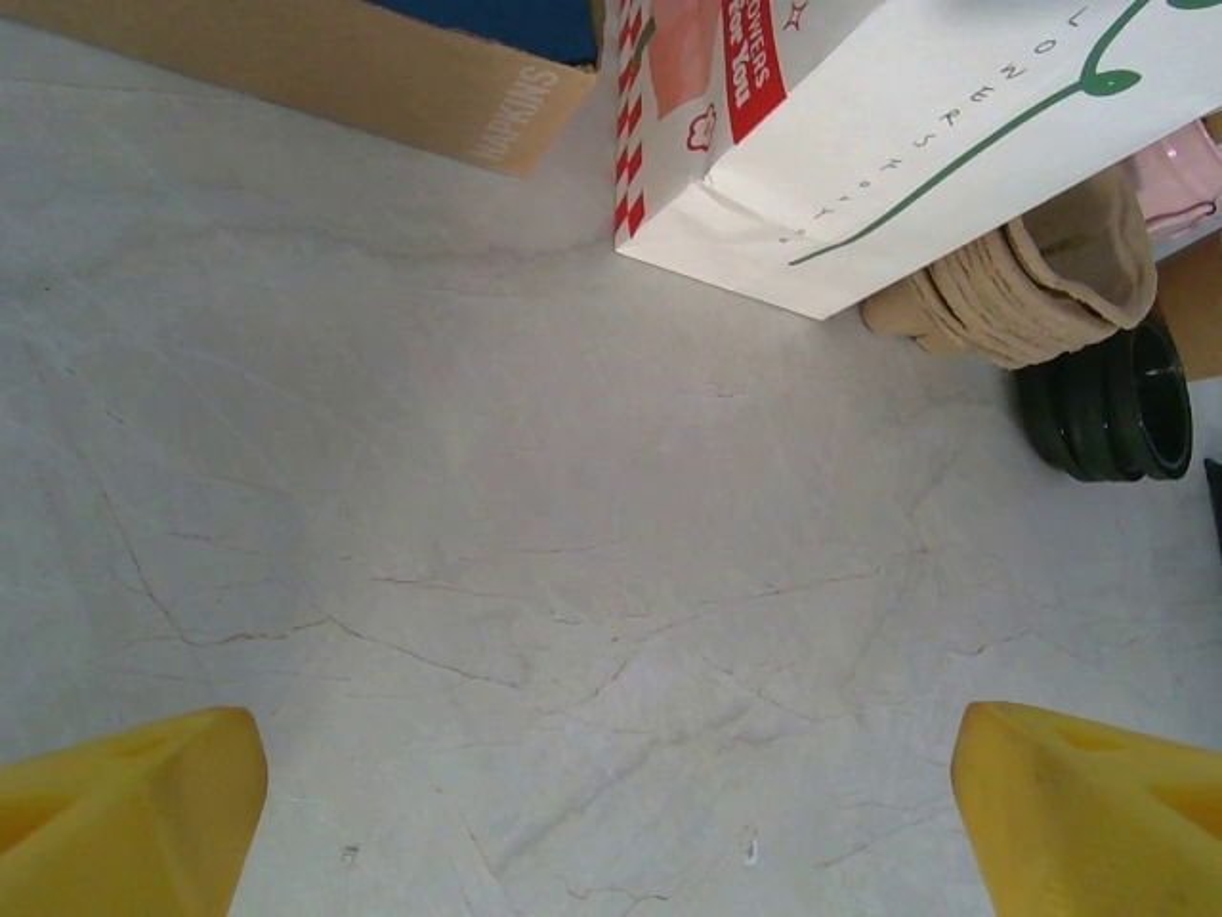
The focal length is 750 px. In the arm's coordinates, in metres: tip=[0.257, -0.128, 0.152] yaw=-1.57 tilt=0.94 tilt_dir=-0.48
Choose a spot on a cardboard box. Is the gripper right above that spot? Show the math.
Cardboard box: at (816, 148)
Going straight down, the gripper lands at: (337, 735)
Error right in the picture ≈ 0.102 m
Error up in the picture ≈ 0.171 m
Picture right, in the arm's axes = (cos(yaw), sin(yaw)) = (cos(-1.57), sin(-1.57)) = (0.001, -1.000)
Picture up, in the arm's axes = (-sin(yaw), cos(yaw)) = (1.000, 0.001)
Move = error right × picture right + error up × picture up = 0.102 × (0.001, -1.000) + 0.171 × (1.000, 0.001) = (0.171, -0.102) m
New position = tip + move = (0.257, -0.128) + (0.171, -0.102) = (0.428, -0.230) m
Distance to move = √(0.171² + (-0.102)²) = 0.199 m
Lined up (within 0.02 m)? 0.199 ≥ 0.02, so no
